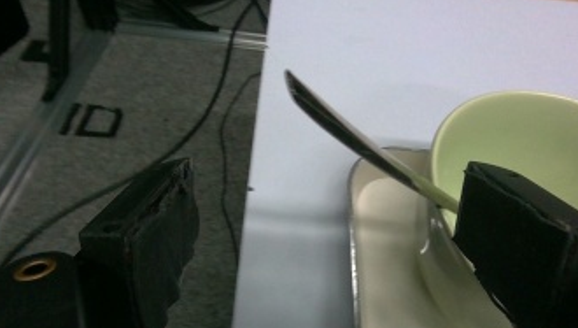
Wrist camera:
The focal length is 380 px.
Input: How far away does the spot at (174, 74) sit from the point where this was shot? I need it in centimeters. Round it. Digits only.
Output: 115
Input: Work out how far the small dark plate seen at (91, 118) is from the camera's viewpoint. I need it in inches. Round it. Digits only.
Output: 40
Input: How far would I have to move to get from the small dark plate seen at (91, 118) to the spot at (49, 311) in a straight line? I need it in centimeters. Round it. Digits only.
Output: 109
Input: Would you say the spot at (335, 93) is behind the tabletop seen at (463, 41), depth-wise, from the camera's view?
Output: No
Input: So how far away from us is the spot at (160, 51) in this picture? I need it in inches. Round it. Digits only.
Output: 47
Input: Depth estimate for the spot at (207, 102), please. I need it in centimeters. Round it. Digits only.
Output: 109
